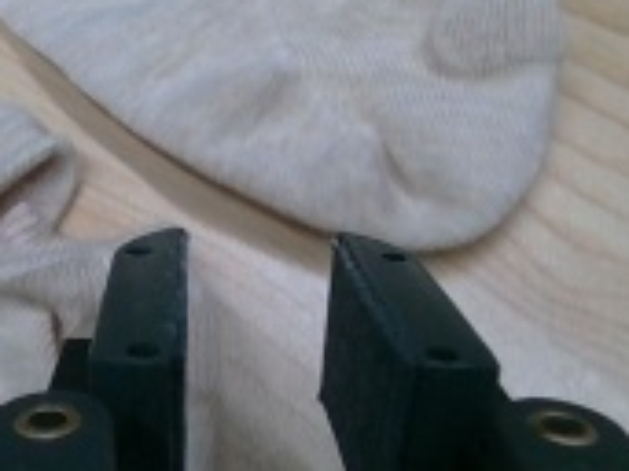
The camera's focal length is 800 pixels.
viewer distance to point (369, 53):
16.9 cm
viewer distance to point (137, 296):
8.6 cm
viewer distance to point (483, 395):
7.6 cm
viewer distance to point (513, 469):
6.9 cm
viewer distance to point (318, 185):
14.6 cm
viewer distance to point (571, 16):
17.6 cm
